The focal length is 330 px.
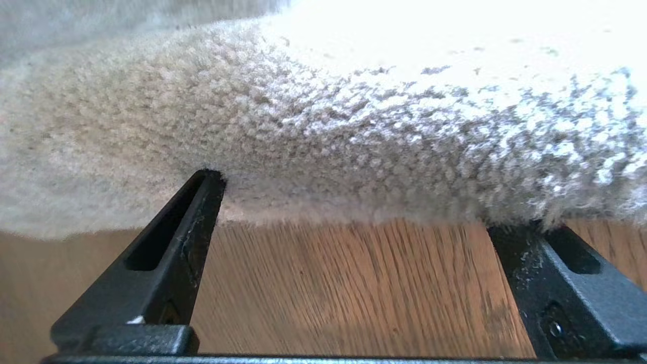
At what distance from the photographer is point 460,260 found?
0.183 meters

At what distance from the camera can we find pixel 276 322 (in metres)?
0.235

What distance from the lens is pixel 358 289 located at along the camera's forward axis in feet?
0.666

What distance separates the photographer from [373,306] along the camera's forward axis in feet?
0.660

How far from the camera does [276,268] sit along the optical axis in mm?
224

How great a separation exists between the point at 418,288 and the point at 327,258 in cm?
5.8

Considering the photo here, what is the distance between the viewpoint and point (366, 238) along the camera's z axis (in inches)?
7.85

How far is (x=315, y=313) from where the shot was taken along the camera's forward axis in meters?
0.220

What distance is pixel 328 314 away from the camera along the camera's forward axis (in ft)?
0.708

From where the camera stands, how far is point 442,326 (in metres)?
0.188

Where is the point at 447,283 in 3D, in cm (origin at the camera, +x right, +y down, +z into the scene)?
(7.0, 5.8, 18.5)

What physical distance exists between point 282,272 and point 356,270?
0.053 metres

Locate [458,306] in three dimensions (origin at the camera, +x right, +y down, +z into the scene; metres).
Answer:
(0.076, 0.070, 0.183)

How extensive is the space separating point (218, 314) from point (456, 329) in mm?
177

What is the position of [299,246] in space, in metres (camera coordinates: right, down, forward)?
(-0.017, 0.043, 0.216)
